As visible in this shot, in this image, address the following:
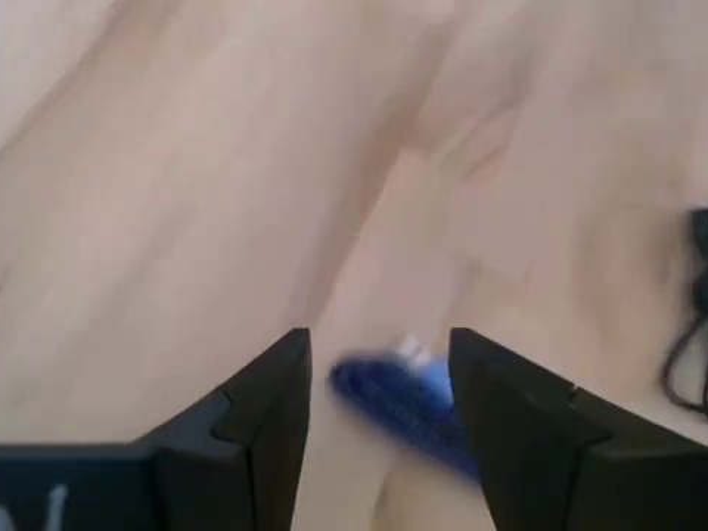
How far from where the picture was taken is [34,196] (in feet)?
0.574

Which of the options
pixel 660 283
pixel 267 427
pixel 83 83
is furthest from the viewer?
pixel 660 283

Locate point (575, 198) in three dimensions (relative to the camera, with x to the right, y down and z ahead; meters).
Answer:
(0.105, -0.032, 0.229)

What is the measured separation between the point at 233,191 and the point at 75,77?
8.1 cm

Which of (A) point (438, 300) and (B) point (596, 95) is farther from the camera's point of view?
(B) point (596, 95)

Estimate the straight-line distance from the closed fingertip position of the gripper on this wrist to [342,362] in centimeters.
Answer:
7.2

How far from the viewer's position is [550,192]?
22.6 centimetres

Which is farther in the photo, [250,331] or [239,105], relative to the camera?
[239,105]

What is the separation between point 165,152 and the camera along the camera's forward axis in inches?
7.52

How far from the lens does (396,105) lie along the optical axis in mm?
222

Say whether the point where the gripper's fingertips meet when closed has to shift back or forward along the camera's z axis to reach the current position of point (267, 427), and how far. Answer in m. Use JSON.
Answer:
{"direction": "back", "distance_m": 0.044}

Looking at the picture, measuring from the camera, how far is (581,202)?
228mm

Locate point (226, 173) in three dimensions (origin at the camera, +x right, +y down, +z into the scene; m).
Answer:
(-0.052, -0.038, 0.194)

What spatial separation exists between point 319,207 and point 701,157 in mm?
208

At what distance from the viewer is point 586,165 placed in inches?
9.30

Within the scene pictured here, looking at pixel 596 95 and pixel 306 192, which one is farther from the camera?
pixel 596 95

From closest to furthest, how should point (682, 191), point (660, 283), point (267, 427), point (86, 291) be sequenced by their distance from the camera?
1. point (267, 427)
2. point (86, 291)
3. point (660, 283)
4. point (682, 191)

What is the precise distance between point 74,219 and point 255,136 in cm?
7.8

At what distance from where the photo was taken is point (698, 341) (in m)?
0.218

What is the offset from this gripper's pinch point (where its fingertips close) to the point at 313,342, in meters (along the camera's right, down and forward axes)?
(-0.022, 0.009, 0.071)

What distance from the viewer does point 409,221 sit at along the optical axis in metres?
0.205

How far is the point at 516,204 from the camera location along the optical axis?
22.0 cm

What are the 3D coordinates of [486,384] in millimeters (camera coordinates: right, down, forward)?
(23, 21, 85)

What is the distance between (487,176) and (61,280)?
0.181 m

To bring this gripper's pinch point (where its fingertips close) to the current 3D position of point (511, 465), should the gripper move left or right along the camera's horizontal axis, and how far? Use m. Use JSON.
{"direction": "right", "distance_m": 0.018}

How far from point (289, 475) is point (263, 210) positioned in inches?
5.04

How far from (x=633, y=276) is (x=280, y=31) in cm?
19.8
